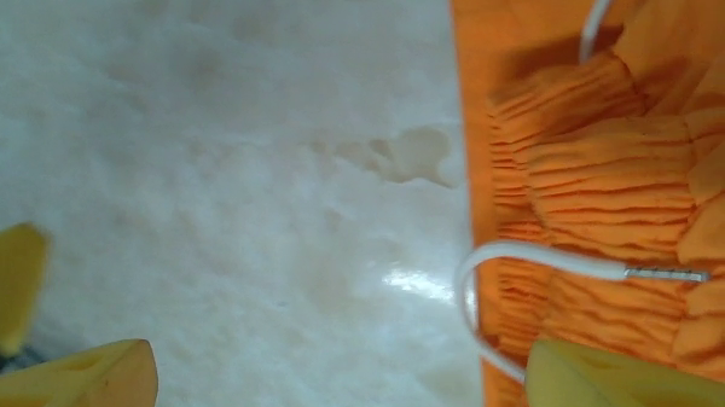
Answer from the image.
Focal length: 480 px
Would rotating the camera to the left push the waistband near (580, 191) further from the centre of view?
yes
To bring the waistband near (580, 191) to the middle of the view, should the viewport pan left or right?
right
